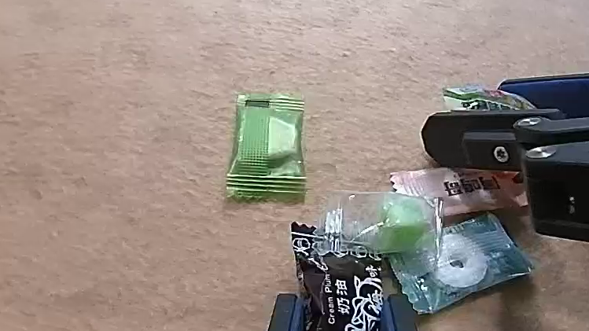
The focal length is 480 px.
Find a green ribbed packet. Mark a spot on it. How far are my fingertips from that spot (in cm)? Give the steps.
Where the fingertips would meet: at (340, 310), depth ≈ 13.1 cm
Green ribbed packet: at (266, 146), depth ≈ 15.7 cm
Ahead = object depth − fingertip depth = 15.7 − 13.1 = 2.6 cm
Right of the fingertips ≈ -2.4 cm
Down from the fingertips ≈ -4.7 cm
Straight-line distance = √(ahead² + right² + down²) = √(2.6² + (-2.4)² + (-4.7)²) = 5.9 cm
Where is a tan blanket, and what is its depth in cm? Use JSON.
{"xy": [101, 102], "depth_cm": 16.4}
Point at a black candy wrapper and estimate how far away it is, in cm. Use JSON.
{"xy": [344, 330], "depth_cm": 11.9}
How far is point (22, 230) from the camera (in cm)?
12.6
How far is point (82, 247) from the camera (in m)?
0.127
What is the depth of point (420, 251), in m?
0.135
